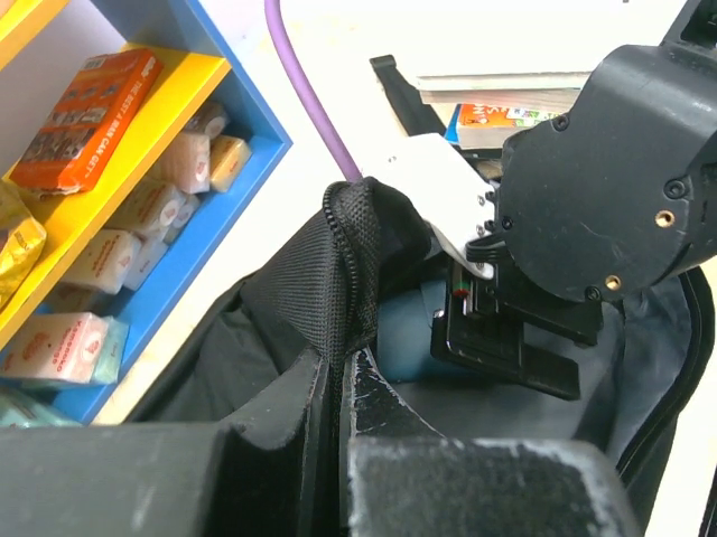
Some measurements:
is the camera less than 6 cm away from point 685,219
No
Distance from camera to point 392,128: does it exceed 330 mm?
Yes
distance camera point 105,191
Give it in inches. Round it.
16 in
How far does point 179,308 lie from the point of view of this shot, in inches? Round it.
20 in
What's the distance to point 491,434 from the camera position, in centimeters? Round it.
32 cm
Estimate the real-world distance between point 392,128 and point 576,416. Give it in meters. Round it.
0.37 m
